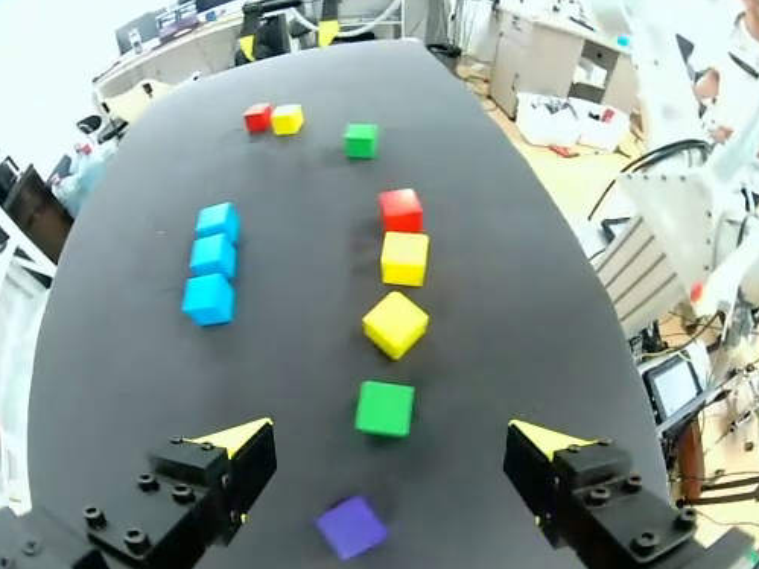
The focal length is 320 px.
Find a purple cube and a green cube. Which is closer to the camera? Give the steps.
Purple cube: at (349, 527), depth ≈ 15.2 cm
Green cube: at (387, 408), depth ≈ 18.6 cm
Compare the depths: 15.2 < 18.6
Answer: purple cube
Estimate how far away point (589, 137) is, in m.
1.576
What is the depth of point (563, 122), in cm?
145.7
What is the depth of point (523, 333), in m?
0.239
